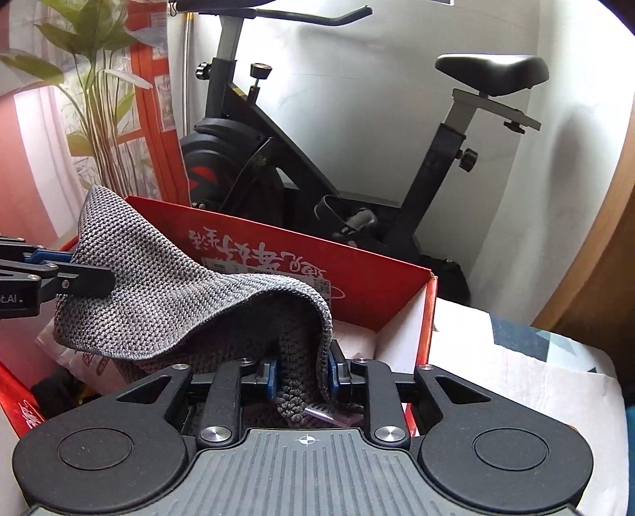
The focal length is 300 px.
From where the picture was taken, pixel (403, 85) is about 69.1 cm away.
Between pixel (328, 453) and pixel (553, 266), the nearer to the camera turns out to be pixel (328, 453).
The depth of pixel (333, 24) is 58.8 cm.
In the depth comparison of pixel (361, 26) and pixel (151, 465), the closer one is pixel (151, 465).
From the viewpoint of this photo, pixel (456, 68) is 41.0 cm away.
